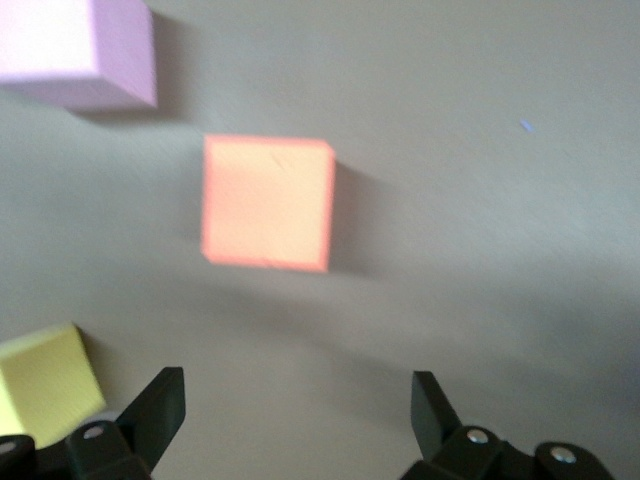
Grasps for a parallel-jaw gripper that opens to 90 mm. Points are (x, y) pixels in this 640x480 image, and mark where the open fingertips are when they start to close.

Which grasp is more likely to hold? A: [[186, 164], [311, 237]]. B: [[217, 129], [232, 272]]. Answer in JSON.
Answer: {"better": "B", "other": "finger_hits_object"}

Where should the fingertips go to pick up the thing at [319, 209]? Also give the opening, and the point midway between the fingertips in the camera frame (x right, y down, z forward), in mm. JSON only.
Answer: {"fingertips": [[205, 199], [350, 207]], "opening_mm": 81, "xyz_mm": [-25, -22, 215]}

